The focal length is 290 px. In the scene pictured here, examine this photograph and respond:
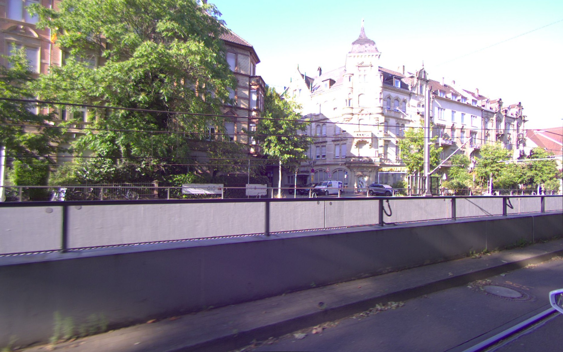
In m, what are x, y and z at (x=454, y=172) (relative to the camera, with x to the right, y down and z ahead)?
(29.48, -0.88, 49.93)

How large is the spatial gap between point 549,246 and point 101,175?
2383 centimetres

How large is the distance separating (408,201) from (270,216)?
9.13 m

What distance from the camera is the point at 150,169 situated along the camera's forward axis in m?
22.0

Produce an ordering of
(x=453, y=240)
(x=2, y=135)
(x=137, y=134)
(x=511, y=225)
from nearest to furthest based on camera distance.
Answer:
(x=453, y=240)
(x=511, y=225)
(x=2, y=135)
(x=137, y=134)

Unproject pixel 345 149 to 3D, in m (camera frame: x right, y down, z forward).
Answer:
(9.24, -4.11, 43.02)

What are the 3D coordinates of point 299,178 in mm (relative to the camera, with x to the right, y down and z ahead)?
(2680, 13, 50041)

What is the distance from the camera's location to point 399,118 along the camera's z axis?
148 feet

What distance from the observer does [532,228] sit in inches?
277

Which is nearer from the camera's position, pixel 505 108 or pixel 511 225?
pixel 511 225

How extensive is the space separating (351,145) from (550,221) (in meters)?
35.5

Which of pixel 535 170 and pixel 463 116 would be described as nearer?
pixel 535 170

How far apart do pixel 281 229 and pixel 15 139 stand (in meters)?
14.0

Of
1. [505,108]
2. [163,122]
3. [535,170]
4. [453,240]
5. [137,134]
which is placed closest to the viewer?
[453,240]

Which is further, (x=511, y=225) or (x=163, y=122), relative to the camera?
(x=163, y=122)

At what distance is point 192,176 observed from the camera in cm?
2341

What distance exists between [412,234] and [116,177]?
21799 mm

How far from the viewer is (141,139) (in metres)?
18.9

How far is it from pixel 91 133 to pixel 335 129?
106ft

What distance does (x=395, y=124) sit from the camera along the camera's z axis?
45011 millimetres

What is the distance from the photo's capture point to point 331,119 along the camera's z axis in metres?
45.0

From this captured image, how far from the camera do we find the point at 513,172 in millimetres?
51831

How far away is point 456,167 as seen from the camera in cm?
4982
